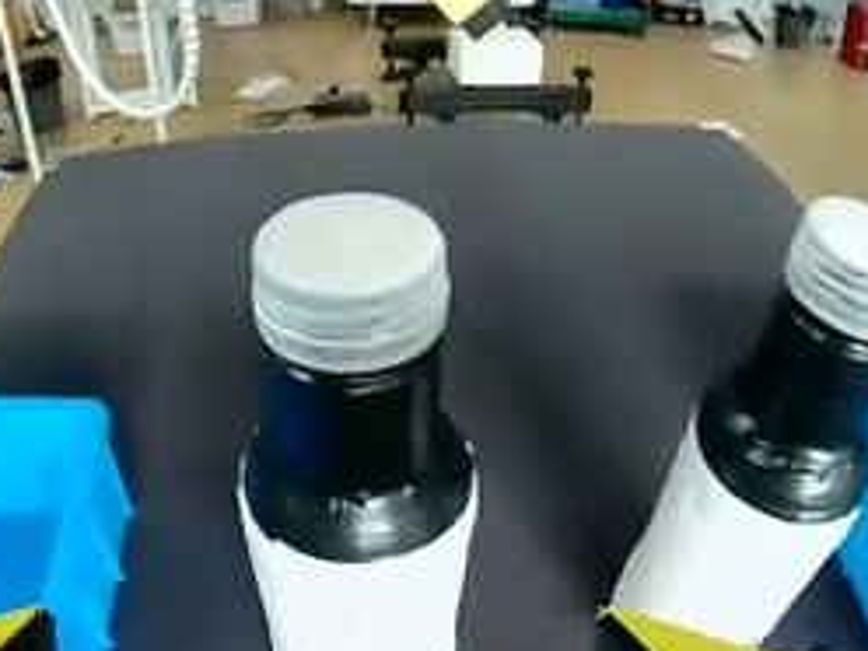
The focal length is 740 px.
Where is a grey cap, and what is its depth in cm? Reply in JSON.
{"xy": [348, 264], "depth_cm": 14.3}
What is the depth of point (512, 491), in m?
0.348
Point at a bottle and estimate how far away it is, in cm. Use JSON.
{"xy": [761, 498], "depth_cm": 18.2}
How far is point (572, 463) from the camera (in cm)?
36.0
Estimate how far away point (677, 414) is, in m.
0.383
